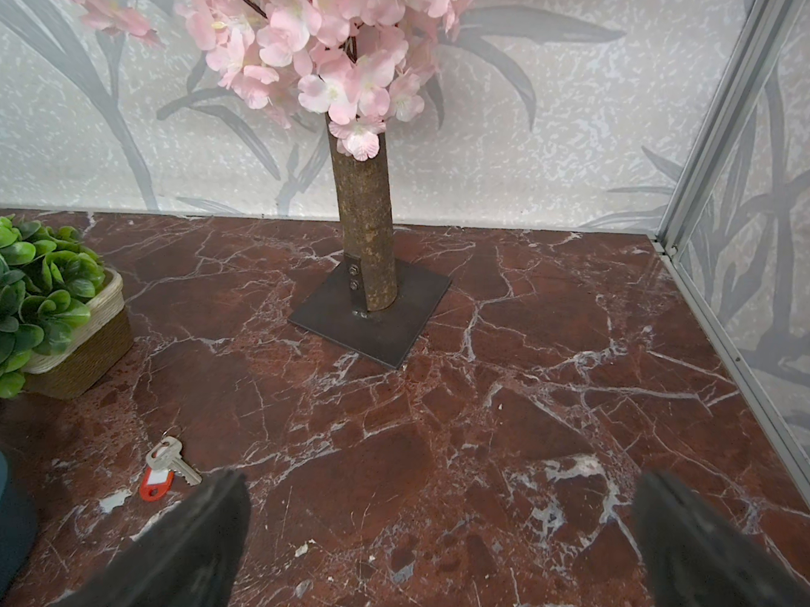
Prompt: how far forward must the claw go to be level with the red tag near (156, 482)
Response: 155 mm

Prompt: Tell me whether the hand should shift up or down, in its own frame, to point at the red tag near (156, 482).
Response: Down

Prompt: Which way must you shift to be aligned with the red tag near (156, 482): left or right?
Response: Left

